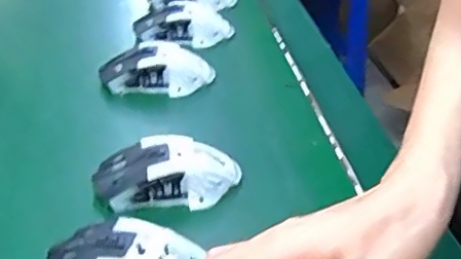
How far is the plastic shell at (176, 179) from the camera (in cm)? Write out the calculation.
Edge pixels: (91, 176), (241, 172)
Physical size ≈ 12.1 cm
Apparent size = √((241 − 91)² + (176 − 172)²) = 150 px
Focal length ≈ 590 px
Depth = focal length × physical size ÷ apparent size = 590 × 12.1 ÷ 150 = 47.6 cm
